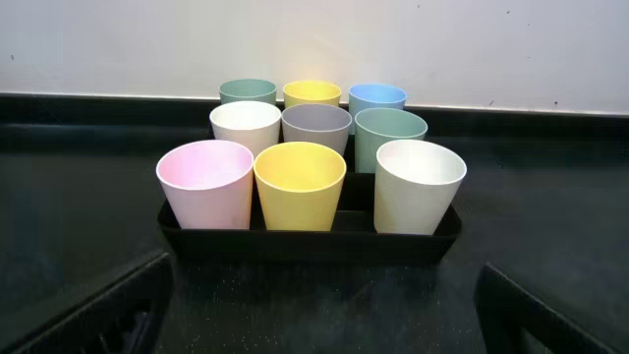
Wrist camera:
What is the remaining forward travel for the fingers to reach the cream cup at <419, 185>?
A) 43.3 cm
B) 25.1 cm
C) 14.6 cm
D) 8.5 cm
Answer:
C
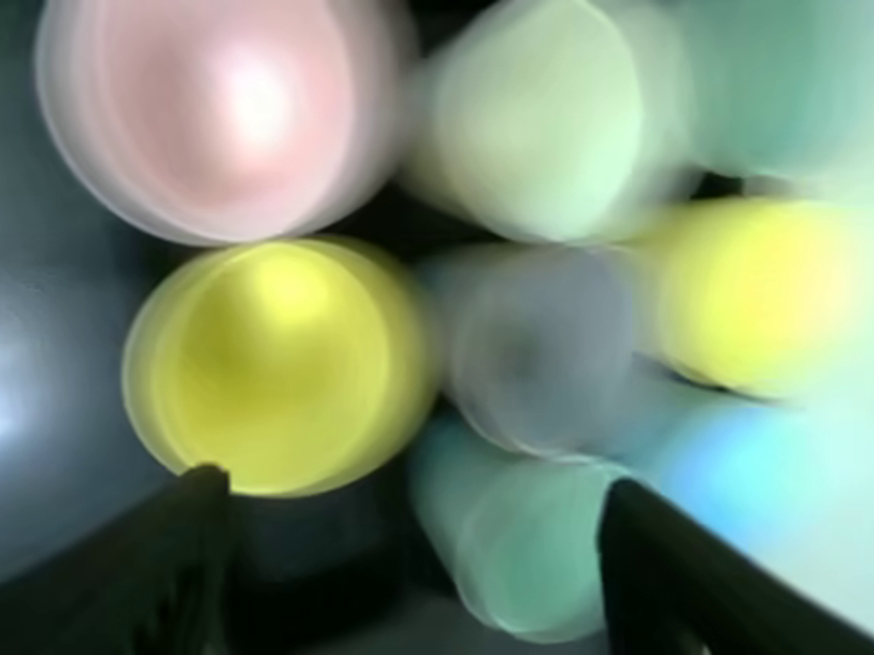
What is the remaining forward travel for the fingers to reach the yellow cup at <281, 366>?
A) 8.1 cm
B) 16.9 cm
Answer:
A
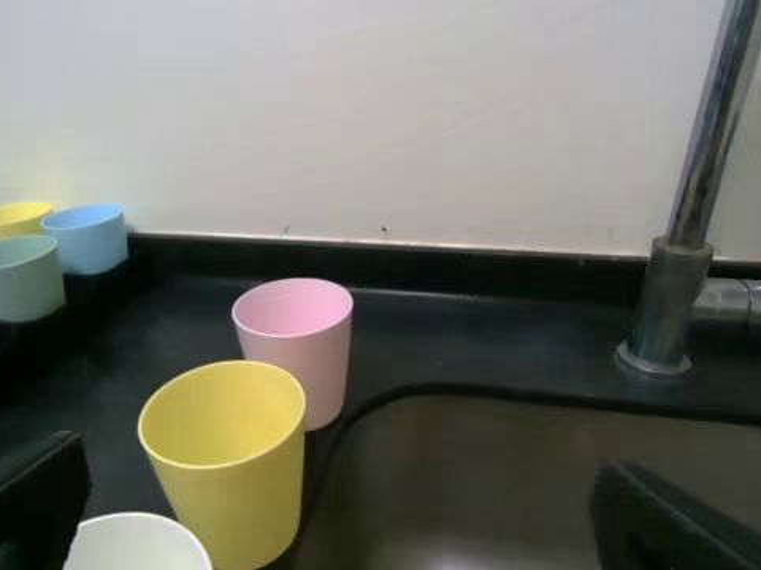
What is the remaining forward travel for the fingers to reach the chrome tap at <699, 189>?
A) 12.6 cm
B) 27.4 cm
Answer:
B
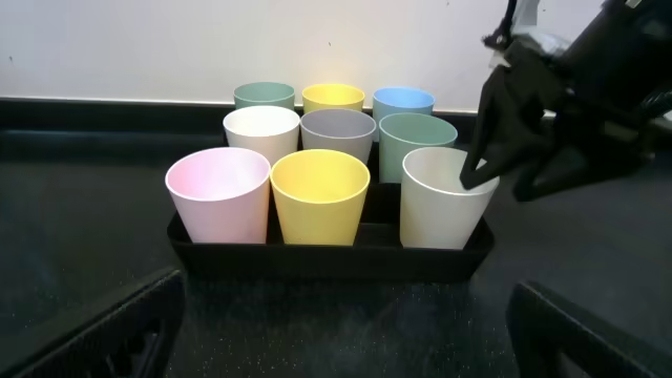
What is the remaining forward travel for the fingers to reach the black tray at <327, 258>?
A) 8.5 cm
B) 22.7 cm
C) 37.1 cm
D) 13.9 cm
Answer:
D
